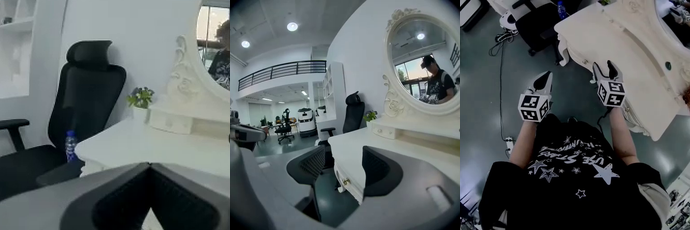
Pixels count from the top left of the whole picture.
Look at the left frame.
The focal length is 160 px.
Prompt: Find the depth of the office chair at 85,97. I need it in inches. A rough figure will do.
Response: 34 in

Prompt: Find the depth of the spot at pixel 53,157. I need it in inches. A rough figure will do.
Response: 36 in

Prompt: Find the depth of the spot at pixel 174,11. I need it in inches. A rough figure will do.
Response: 25 in

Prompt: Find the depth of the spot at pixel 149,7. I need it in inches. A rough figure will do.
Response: 28 in

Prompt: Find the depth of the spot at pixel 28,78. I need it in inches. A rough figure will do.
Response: 39 in

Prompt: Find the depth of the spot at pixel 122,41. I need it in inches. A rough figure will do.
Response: 33 in

